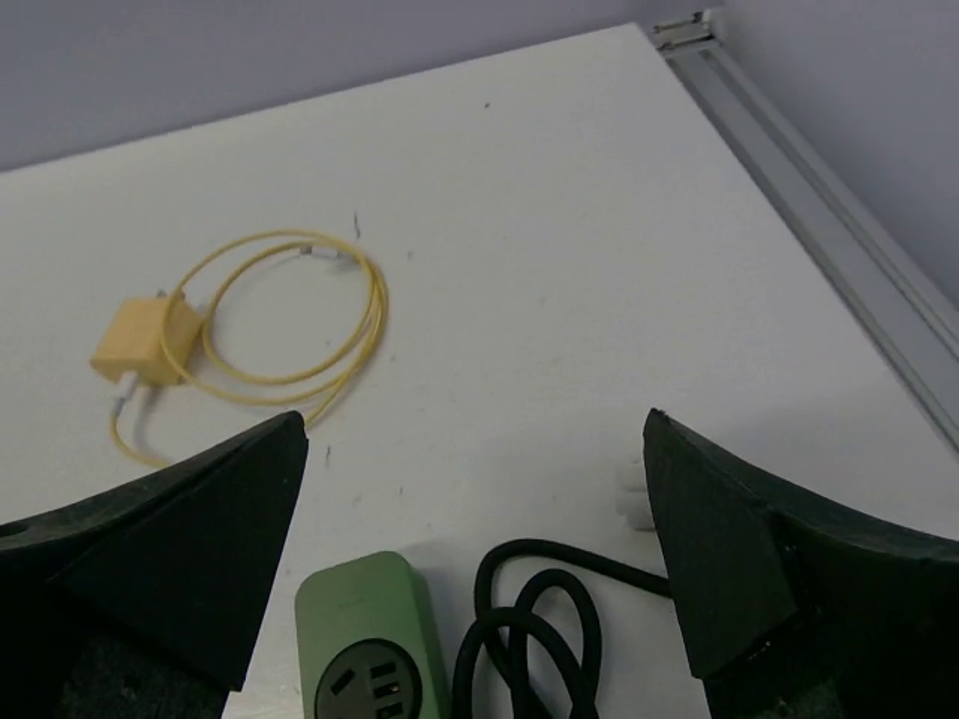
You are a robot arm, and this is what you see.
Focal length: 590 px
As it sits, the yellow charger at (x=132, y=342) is 0.028m tall.
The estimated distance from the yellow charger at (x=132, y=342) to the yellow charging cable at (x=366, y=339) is 0.123m.
